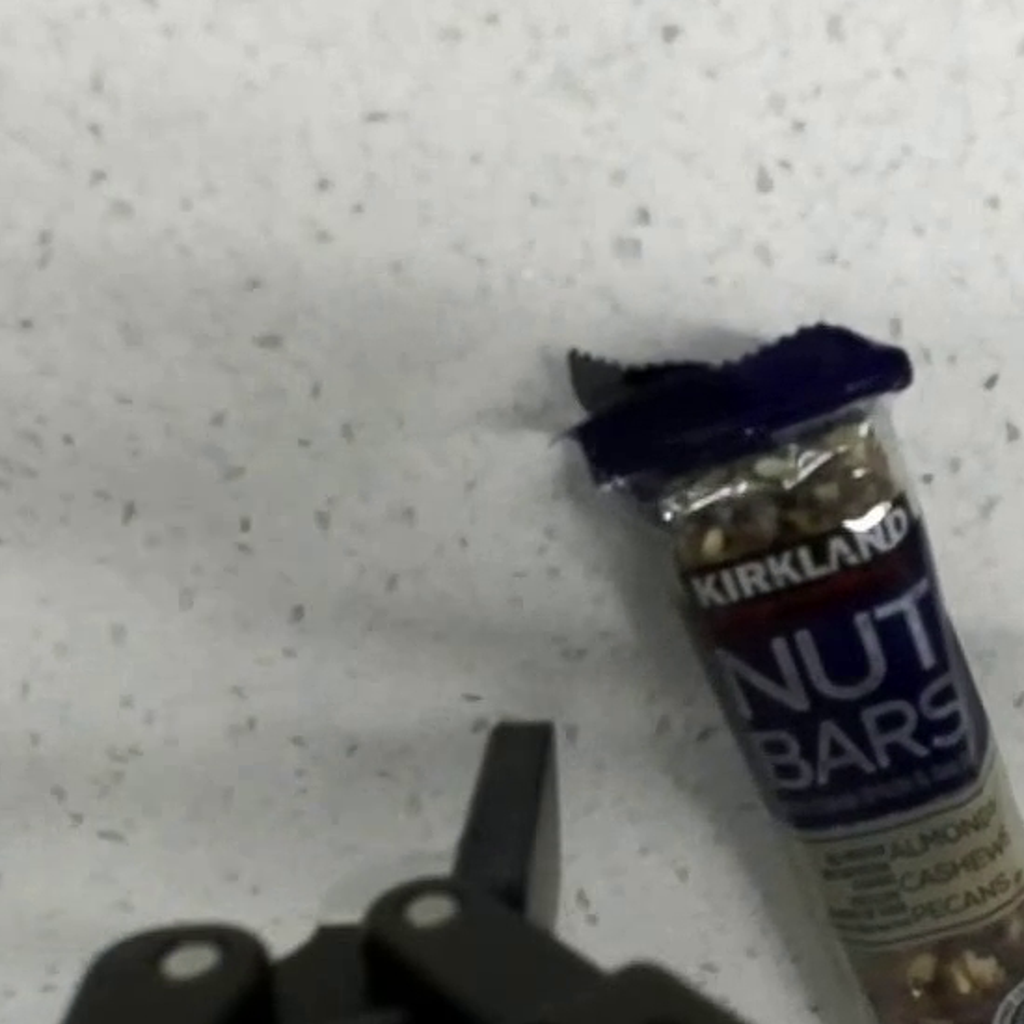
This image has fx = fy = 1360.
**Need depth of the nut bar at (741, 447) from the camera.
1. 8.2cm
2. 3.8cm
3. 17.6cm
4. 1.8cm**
3

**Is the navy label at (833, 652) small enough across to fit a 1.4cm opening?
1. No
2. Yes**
1

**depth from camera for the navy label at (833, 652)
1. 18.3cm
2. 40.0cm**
1

